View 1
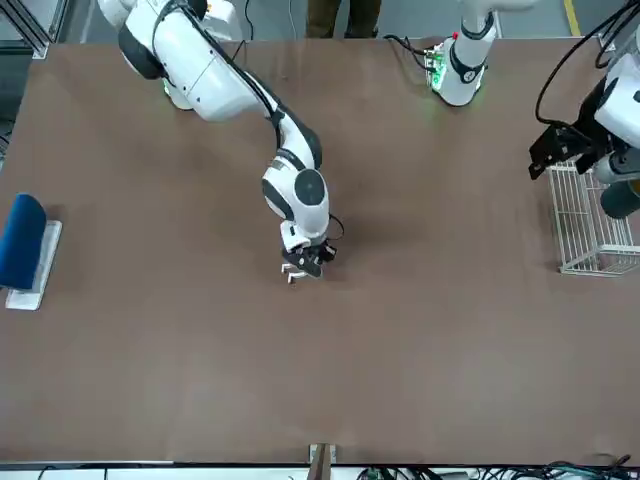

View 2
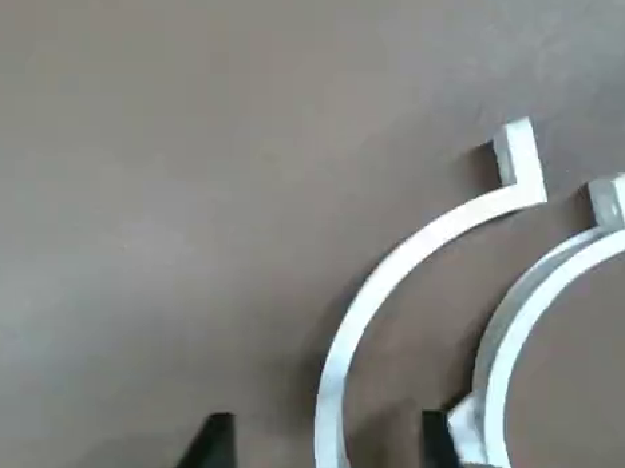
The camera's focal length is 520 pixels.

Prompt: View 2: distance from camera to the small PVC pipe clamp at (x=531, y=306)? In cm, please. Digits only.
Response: 15.6

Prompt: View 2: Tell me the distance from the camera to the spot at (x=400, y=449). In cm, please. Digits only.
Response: 18.1

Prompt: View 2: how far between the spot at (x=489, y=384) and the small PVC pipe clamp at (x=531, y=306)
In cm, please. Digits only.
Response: 2.8

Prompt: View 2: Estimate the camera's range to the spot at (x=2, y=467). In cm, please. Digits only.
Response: 20.1

